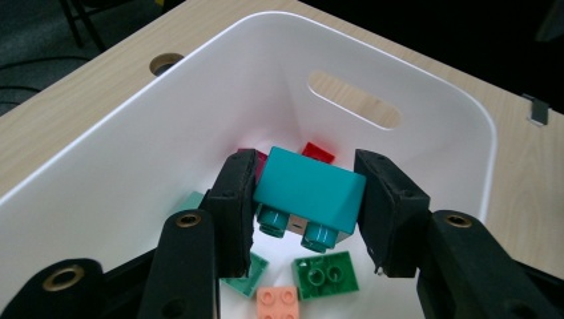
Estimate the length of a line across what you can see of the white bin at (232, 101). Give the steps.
Real size: about 24.3 cm
Opposite edges: (26, 179), (472, 98)
Size in the image = sqrt((472 - 26)^2 + (179 - 98)^2) = 453 px
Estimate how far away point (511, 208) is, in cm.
31.5
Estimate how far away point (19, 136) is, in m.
0.304
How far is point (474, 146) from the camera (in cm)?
17.6
